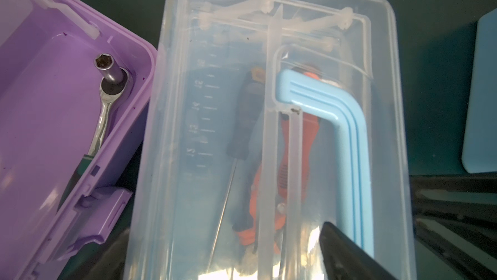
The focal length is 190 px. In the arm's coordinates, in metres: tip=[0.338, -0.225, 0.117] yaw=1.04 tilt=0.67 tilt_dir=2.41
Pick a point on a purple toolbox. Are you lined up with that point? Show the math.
Purple toolbox: pixel (35, 36)
Where the gripper would land if it went straight down: (213, 201)
Error right in the picture ≈ -0.188 m
Error up in the picture ≈ 0.159 m
Picture right, in the arm's axes = (cos(yaw), sin(yaw)) = (cos(1.04), sin(1.04)) = (0.506, 0.862)
Picture up, in the arm's axes = (-sin(yaw), cos(yaw)) = (-0.862, 0.506)
Move = error right × picture right + error up × picture up = -0.188 × (0.506, 0.862) + 0.159 × (-0.862, 0.506) = (-0.232, -0.082) m
Target = tip + move = (0.338, -0.225) + (-0.232, -0.082) = (0.106, -0.307) m
Distance to move = √((-0.232)² + (-0.082)²) = 0.246 m
Lined up (within 0.02 m)? 0.246 ≥ 0.02, so no
